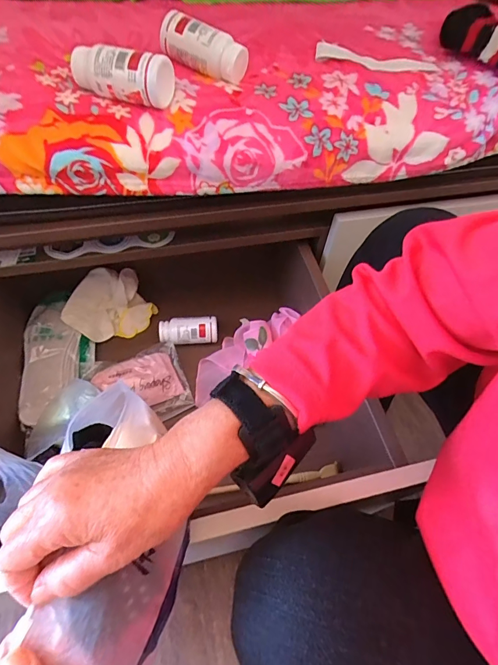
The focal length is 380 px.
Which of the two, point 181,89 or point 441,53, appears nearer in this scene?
point 181,89

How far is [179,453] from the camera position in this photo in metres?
0.241

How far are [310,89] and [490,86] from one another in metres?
0.239

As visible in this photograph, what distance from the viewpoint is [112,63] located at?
40.4 cm

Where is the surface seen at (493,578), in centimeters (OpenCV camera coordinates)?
(14.2, 14.3, 22.1)

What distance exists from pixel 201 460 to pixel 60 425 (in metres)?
0.342

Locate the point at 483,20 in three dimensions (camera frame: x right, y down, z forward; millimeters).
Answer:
(322, -430, 523)

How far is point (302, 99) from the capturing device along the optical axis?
0.470 meters

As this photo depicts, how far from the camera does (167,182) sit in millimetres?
443

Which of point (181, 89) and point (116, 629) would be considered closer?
point (116, 629)

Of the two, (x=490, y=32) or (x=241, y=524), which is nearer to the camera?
(x=241, y=524)

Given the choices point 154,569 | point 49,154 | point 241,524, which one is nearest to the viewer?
point 154,569

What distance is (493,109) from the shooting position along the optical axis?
1.592 feet

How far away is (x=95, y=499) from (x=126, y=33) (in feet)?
2.006

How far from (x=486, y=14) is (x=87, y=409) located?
2.377 feet

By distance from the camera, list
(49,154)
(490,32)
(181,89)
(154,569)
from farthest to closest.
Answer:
(490,32)
(181,89)
(49,154)
(154,569)

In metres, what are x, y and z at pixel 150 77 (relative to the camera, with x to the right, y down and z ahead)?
(-0.104, -0.269, 0.402)

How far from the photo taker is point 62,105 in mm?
417

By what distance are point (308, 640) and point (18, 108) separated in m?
0.539

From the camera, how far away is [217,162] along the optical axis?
1.452ft

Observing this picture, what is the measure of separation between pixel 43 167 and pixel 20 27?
269mm

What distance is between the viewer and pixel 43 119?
0.406m

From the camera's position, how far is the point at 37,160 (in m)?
0.397
